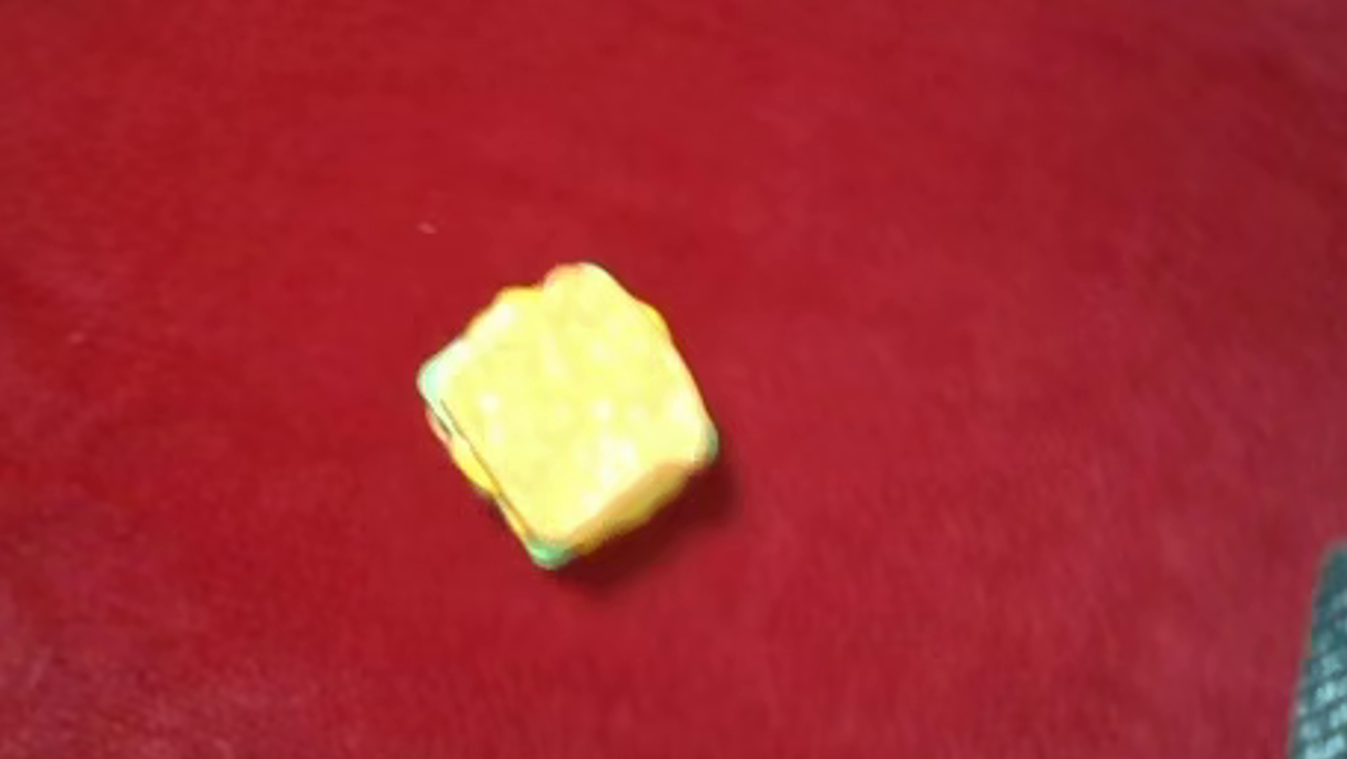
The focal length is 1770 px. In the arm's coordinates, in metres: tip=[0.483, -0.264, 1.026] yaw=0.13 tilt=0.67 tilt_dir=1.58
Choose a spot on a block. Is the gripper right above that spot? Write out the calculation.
Block: at (565, 403)
Spot straight below the gripper: (450, 737)
Offset right in the image ≈ 0.024 m
Offset up in the image ≈ 0.071 m
Image right, in the arm's axes = (cos(yaw), sin(yaw)) = (cos(0.13), sin(0.13)) = (0.992, 0.130)
Image up, in the arm's axes = (-sin(yaw), cos(yaw)) = (-0.130, 0.992)
Move = offset right × image right + offset up × image up = 0.024 × (0.992, 0.130) + 0.071 × (-0.130, 0.992) = (0.015, 0.074) m
Goal = tip + move = (0.483, -0.264) + (0.015, 0.074) = (0.498, -0.190) m
Distance to move = √(0.015² + 0.074²) = 0.076 m
Lined up (within 0.02 m)? 0.076 ≥ 0.02, so no
